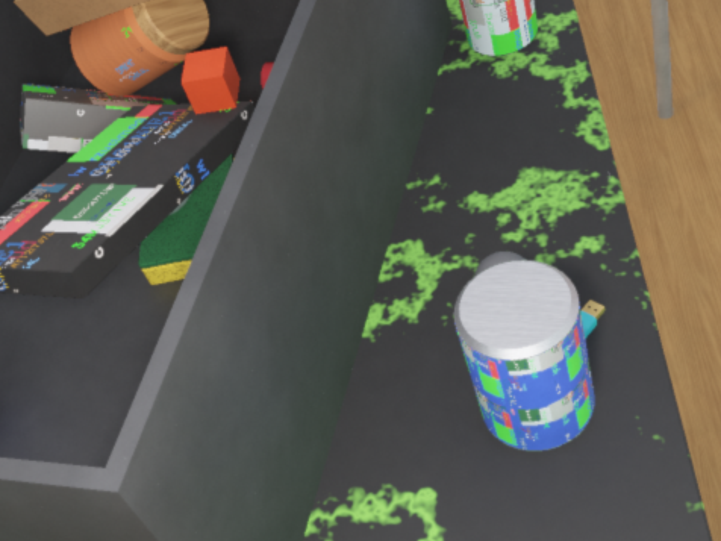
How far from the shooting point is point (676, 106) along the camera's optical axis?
2.161m

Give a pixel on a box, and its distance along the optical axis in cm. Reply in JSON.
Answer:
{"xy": [100, 202], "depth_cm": 74.3}

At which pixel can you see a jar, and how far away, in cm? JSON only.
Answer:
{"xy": [140, 41], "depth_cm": 89.8}

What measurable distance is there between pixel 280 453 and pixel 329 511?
7.1 centimetres

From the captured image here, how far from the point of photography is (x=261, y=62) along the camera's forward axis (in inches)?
41.47

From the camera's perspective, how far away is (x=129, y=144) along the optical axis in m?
0.815

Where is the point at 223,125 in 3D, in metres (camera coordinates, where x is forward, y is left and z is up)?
(0.799, 0.098, 0.104)

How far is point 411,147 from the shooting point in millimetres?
917

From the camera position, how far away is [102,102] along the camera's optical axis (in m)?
0.914

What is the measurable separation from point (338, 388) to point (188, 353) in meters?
0.221

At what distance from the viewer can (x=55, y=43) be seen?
1.104 meters

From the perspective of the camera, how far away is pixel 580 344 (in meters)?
0.667

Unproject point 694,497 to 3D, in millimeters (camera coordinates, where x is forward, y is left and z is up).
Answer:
(673, -201, -137)

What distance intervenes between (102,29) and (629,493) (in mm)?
552

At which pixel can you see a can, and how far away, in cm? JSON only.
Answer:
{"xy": [526, 353], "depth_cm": 63.9}

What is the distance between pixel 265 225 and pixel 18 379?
0.323 meters

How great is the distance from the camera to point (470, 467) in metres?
0.724
